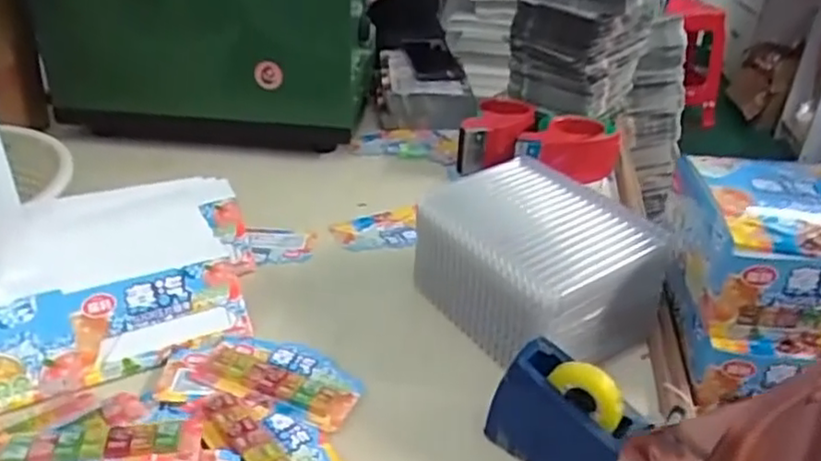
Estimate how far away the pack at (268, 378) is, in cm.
59.6
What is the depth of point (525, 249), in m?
0.595
